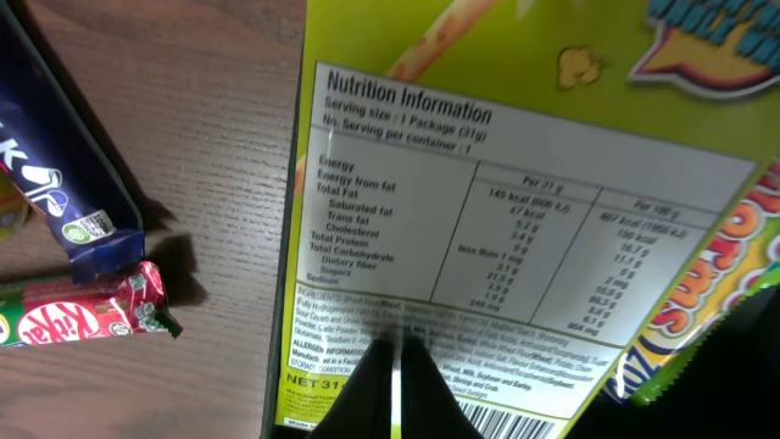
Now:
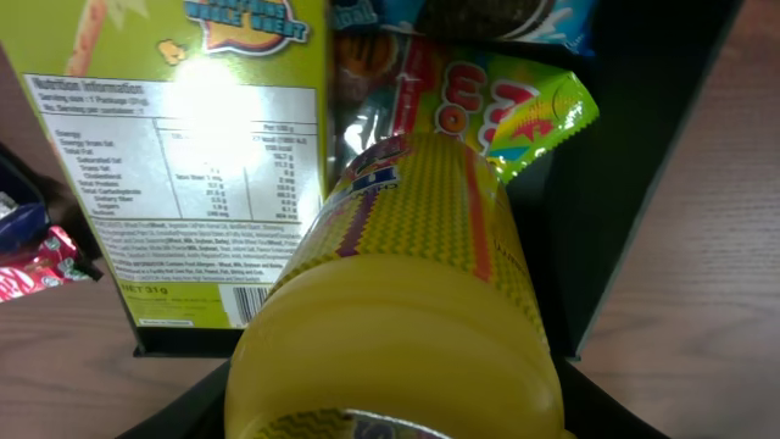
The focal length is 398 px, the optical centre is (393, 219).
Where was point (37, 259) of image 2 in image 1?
[113, 299]
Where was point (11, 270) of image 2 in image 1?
[77, 307]
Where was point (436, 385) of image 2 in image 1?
out of view
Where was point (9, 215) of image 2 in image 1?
[100, 239]
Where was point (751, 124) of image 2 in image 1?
out of view
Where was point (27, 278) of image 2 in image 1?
[92, 320]
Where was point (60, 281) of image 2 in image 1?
[131, 330]
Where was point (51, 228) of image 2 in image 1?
[142, 263]
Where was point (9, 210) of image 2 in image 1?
[103, 233]
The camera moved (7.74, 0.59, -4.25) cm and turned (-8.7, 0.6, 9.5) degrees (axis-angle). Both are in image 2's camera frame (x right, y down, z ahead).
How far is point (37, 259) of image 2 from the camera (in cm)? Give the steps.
Same point in image 1: (113, 299)
Lens distortion: small
With the camera's turn undone = (113, 299) rotated by (8.7, -0.6, -9.5) degrees = (126, 282)
Disparity in x = 126 − 37 = 89 px
Pixels from centre = 126 − 393 = -267 px
Depth = (focal length × move right − pixels from centre × move ahead) ÷ disparity = (398 × 7.74 − (-267) × (-4.25)) ÷ 89 = (3080.52 − 1134.75) ÷ 89 = 1945.77 ÷ 89 = 21.9 cm
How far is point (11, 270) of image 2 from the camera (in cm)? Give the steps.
Same point in image 1: (77, 307)
Lens distortion: small
With the camera's turn undone = (77, 307) rotated by (8.7, -0.6, -9.5) degrees = (94, 296)
Disparity in x = 94 − 11 = 83 px
Pixels from centre = 94 − 393 = -299 px
Depth = (focal length × move right − pixels from centre × move ahead) ÷ disparity = (398 × 7.74 − (-299) × (-4.25)) ÷ 83 = (3080.52 − 1270.75) ÷ 83 = 1809.77 ÷ 83 = 21.8 cm
